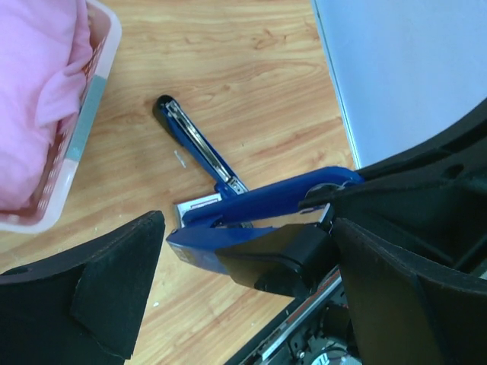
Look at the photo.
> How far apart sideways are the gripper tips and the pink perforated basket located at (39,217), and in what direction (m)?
Just about 0.172 m to the left.
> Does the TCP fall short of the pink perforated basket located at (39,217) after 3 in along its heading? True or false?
false
